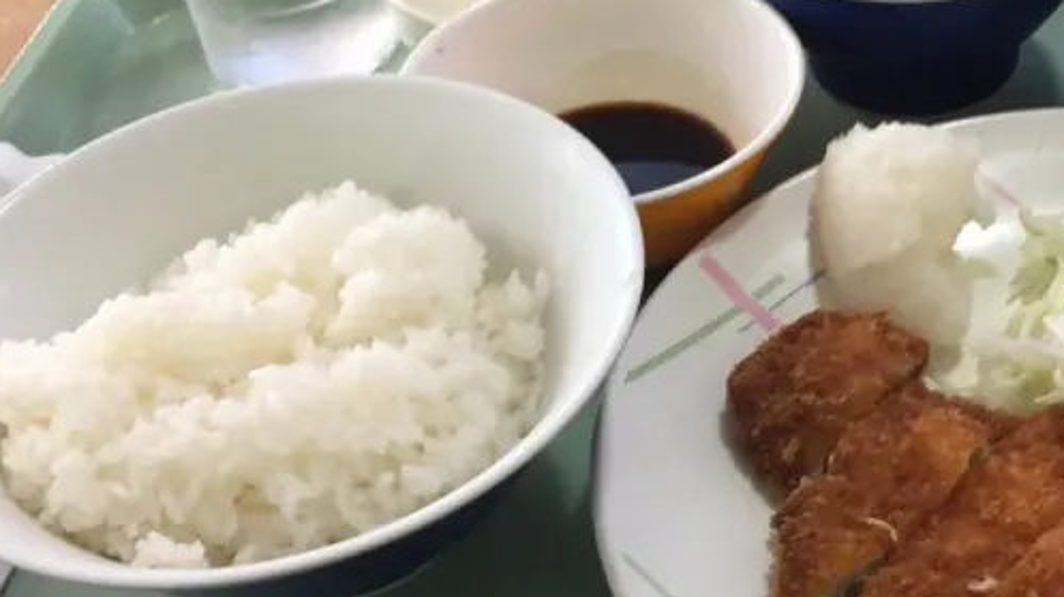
From where the picture was taken, the small white dish located at [641, 65] is about 521 mm away.
In this photo, of the spot at pixel [600, 93] and the bowl of rice with blue rim located at [264, 341], the one closer to the camera is the bowl of rice with blue rim located at [264, 341].
Relative to the camera, the spot at pixel [979, 236] sits at a depth of 491 mm.
The estimated depth of the blue ceramic bowl located at [217, 197] from the camera is 465 mm.
The spot at pixel [339, 326] appears at a camera distance of 433 mm.
